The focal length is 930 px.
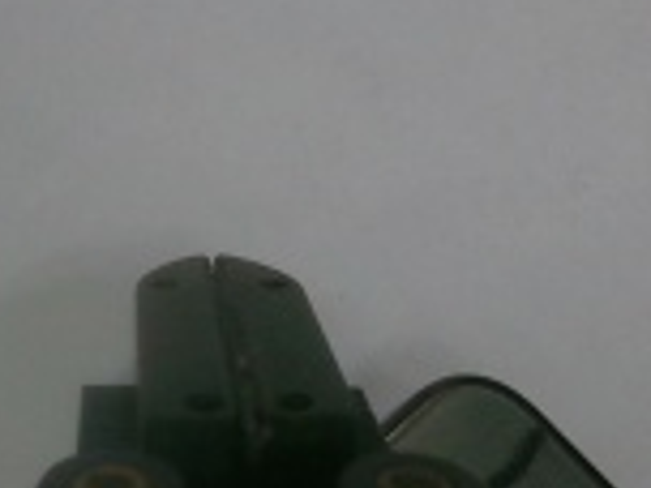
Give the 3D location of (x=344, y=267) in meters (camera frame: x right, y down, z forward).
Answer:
(0.002, 0.003, 0.124)

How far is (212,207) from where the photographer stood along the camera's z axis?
122 mm

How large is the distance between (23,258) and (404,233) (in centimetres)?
5.0

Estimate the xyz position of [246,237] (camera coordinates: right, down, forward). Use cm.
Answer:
(-1.1, -0.1, 12.2)

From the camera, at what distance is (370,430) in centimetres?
8.2

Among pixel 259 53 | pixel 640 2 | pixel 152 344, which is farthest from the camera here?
pixel 640 2

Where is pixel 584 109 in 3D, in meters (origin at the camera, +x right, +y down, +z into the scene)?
(0.036, -0.019, 0.145)

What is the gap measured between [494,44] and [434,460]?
0.277 feet

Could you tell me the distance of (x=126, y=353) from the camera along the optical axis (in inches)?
4.35

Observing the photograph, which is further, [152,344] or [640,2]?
[640,2]

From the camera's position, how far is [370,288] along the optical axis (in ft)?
0.41

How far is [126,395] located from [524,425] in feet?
0.14

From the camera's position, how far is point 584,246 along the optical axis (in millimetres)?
135

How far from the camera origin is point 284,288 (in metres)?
0.10

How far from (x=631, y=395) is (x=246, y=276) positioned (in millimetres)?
58

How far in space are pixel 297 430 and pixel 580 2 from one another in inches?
4.00

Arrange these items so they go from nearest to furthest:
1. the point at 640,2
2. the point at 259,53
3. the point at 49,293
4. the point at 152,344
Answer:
the point at 152,344
the point at 49,293
the point at 259,53
the point at 640,2

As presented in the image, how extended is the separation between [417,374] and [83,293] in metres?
0.04

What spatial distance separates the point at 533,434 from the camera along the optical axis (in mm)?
100

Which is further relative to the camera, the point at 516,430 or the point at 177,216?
the point at 177,216

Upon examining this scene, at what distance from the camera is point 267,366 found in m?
0.08

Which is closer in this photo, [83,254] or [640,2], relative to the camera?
[83,254]

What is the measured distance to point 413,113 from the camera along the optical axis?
0.449ft
